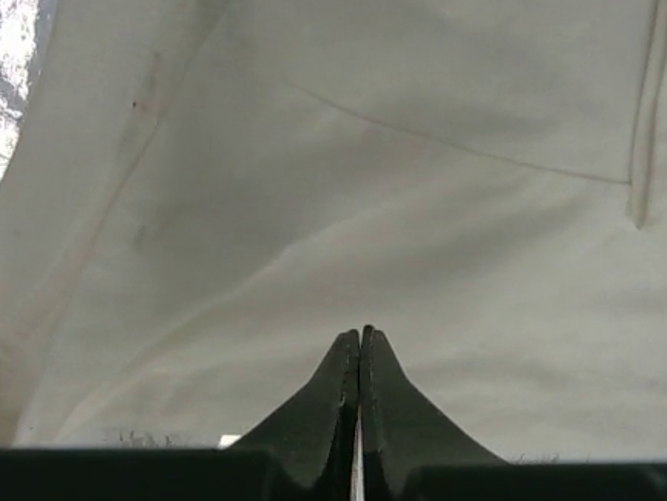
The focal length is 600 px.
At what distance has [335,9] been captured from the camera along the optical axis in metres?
0.156

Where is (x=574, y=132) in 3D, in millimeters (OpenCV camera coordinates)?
(77, -38, 190)

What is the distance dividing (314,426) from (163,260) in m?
0.098

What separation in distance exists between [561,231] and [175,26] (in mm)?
137

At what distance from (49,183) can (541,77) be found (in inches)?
5.53

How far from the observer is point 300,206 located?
17.6 centimetres

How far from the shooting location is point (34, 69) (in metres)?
0.145

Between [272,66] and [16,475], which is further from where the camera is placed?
[272,66]

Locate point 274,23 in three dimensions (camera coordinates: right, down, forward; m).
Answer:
(-0.015, -0.057, 0.154)

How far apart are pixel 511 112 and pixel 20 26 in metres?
0.131

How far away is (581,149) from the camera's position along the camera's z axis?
0.193 metres

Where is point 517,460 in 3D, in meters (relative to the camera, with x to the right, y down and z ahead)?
(0.078, 0.089, 0.249)

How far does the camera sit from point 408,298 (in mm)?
200

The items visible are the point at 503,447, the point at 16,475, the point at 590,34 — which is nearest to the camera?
the point at 16,475

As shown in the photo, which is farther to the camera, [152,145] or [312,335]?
[312,335]

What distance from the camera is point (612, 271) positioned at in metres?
0.218

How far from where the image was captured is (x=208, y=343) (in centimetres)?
18.7

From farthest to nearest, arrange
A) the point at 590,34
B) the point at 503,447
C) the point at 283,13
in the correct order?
the point at 503,447, the point at 590,34, the point at 283,13

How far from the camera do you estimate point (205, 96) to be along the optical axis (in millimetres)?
157

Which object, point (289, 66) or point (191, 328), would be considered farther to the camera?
point (191, 328)

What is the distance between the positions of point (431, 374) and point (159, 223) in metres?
0.109

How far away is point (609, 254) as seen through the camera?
0.214m

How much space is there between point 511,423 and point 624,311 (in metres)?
0.063
